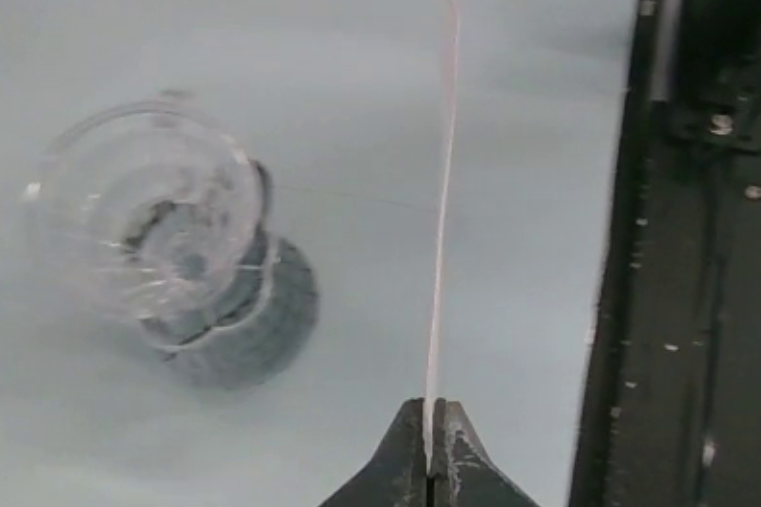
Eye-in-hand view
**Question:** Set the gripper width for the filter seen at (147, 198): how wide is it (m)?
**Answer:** 0.093 m

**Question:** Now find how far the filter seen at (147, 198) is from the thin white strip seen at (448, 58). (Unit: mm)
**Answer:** 273 mm

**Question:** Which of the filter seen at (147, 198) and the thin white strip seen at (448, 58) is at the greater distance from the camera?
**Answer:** the thin white strip

